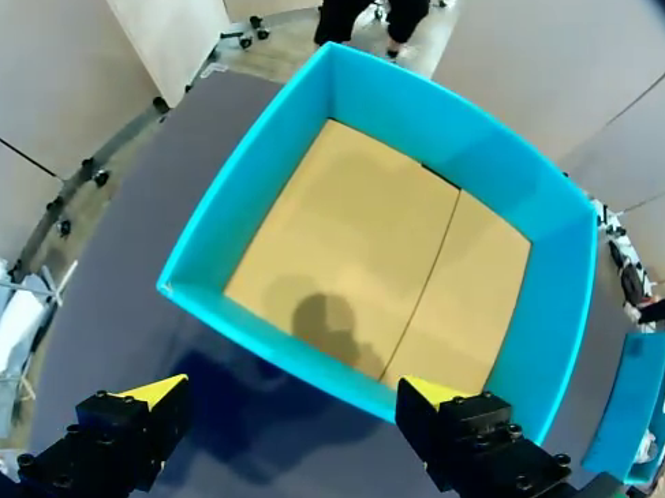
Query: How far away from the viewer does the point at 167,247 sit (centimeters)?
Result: 32.7 cm.
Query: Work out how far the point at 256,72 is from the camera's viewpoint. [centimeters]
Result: 139.9 cm.
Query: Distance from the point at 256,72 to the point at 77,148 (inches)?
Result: 41.5 in.
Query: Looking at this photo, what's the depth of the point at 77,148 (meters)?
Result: 0.930 m.
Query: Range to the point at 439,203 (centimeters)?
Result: 36.8 cm.
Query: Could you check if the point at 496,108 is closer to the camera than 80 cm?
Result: No.
